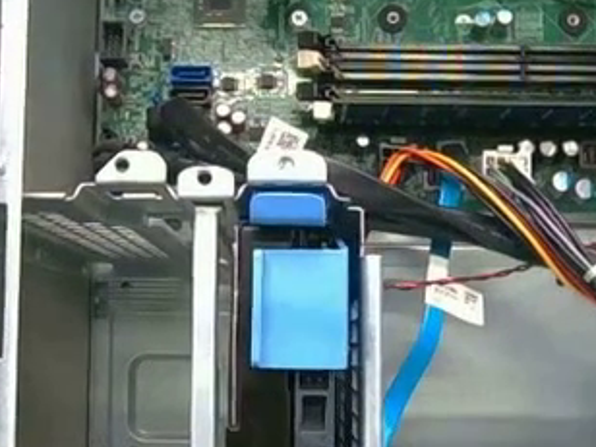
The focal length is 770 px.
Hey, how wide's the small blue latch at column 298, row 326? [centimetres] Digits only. 2.1
